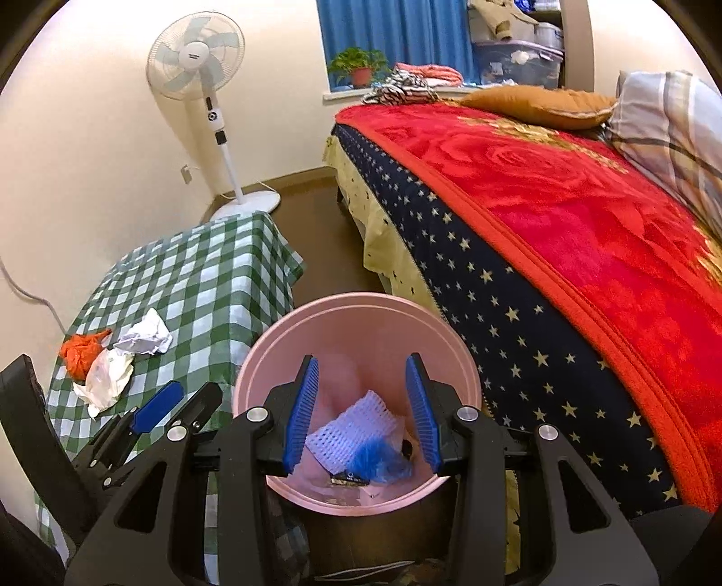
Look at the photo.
Operator: Depth reading at the bed seen at (564, 217)?
Robot: Roughly 7 inches.
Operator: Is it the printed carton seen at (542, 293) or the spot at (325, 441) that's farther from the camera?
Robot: I can't spot any printed carton.
